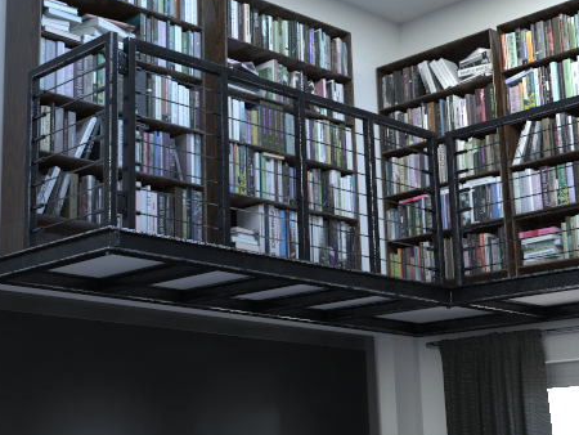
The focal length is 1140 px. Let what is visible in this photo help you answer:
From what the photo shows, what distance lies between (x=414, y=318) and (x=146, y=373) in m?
1.92

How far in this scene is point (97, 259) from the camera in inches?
196

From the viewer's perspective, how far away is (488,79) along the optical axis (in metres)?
6.89

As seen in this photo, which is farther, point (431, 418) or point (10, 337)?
point (431, 418)

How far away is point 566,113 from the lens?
21.4 ft

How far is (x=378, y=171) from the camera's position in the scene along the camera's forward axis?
731 cm

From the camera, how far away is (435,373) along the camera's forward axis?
7163mm

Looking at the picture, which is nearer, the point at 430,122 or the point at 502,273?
the point at 502,273

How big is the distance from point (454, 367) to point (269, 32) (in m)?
2.28

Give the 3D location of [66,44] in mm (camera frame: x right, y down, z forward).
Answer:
(-1056, -822, 5318)

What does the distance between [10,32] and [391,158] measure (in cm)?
284

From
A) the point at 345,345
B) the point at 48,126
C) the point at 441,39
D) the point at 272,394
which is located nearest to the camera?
the point at 48,126

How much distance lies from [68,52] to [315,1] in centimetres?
266

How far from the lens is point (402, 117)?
7284 millimetres

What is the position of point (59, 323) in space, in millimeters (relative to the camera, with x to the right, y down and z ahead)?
(-1111, 516, 5450)

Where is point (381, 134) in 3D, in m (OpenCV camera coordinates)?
(0.58, -0.53, 7.37)

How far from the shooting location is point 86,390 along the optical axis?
550 cm

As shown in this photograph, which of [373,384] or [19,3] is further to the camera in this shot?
[373,384]

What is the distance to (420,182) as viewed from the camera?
7133mm

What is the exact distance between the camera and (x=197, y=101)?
5872 millimetres

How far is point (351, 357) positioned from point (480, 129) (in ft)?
5.61

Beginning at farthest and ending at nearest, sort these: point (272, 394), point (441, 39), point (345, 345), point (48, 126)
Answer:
point (441, 39) > point (345, 345) > point (272, 394) > point (48, 126)

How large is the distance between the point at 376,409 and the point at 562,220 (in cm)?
158
